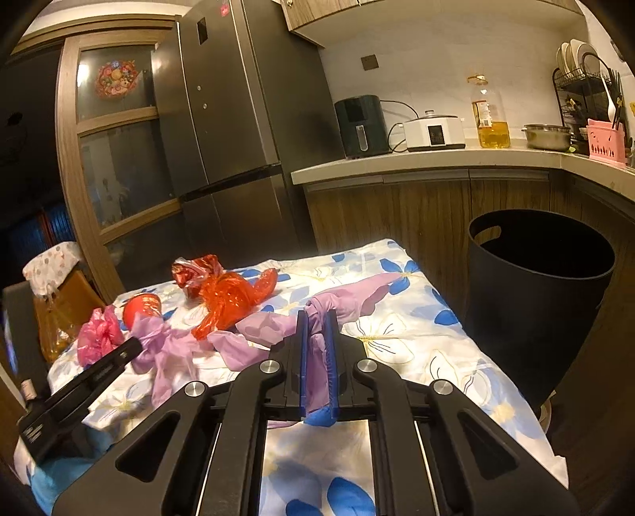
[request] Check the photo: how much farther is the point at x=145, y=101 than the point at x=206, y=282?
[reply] 597 mm.
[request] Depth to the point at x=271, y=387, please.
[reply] 71 mm.
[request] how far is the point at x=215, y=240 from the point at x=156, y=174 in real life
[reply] 567 mm.
